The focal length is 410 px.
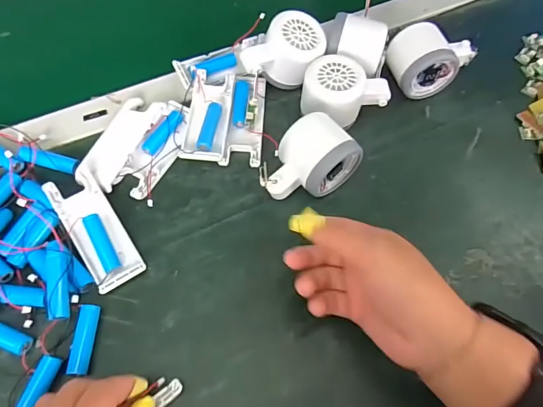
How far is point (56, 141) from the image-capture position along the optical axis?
39.7 centimetres

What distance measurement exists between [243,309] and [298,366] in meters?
0.061

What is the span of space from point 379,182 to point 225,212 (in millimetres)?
148

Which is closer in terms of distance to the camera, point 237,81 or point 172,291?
point 172,291

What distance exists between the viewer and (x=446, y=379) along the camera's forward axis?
0.802ft

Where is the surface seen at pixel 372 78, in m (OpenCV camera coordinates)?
(0.099, -0.122, 0.402)

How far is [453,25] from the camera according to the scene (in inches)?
19.56

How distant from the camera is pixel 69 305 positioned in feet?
1.036

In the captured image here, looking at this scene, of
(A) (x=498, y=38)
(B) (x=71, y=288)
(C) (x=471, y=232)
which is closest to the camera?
(B) (x=71, y=288)

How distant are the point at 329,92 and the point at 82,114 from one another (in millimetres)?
242

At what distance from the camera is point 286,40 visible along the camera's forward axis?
0.390 metres

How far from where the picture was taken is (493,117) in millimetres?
431

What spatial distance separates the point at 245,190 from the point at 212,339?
0.135 metres

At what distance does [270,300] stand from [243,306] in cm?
2.3

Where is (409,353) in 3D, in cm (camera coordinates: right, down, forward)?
(8.7, 9.4, 25.8)

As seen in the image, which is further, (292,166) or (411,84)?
(411,84)

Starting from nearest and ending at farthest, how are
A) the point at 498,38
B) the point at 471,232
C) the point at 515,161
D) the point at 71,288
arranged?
the point at 71,288 < the point at 471,232 < the point at 515,161 < the point at 498,38

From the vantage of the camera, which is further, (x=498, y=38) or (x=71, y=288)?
(x=498, y=38)

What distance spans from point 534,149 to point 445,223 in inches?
5.30

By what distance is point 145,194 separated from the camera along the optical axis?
0.370 meters

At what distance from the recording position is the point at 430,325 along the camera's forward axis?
24.6 centimetres

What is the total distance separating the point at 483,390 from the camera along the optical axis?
0.232 meters

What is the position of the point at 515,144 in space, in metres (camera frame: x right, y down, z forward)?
(0.248, -0.060, 0.416)
